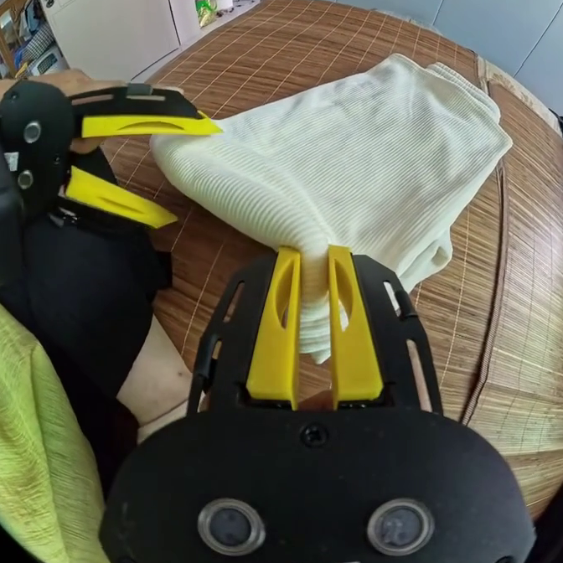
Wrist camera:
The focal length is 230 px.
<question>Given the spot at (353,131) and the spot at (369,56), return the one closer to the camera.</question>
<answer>the spot at (353,131)</answer>
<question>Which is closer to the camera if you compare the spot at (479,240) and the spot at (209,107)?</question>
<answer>the spot at (479,240)</answer>
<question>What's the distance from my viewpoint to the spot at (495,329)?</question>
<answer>24.0 centimeters</answer>
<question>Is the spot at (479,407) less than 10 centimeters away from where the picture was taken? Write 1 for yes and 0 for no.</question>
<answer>0</answer>
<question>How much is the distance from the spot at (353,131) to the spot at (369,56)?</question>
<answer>36.8 centimeters</answer>
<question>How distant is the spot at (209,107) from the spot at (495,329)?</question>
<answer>60.3 centimeters</answer>
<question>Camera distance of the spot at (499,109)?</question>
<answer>32.9 centimeters</answer>
